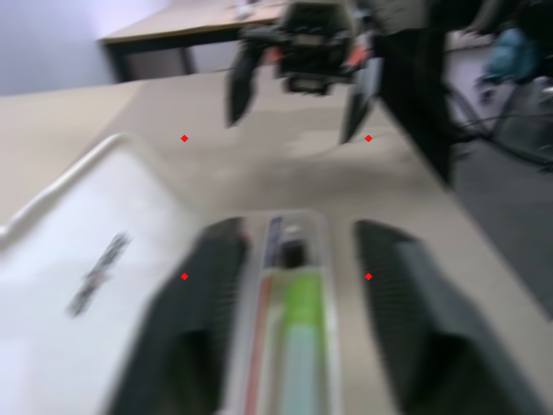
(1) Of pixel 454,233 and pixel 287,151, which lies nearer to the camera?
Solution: pixel 454,233
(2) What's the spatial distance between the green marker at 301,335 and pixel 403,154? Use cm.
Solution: approx. 25.6 cm
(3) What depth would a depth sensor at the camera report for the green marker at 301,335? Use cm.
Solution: approx. 18.2 cm
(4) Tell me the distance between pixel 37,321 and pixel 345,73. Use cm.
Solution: approx. 25.3 cm
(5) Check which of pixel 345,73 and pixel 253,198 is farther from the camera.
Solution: pixel 253,198
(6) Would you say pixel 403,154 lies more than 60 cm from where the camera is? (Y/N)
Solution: N
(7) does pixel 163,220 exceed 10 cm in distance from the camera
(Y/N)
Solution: Y
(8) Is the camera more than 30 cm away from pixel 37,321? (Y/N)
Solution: N
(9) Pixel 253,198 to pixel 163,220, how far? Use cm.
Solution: approx. 10.1 cm
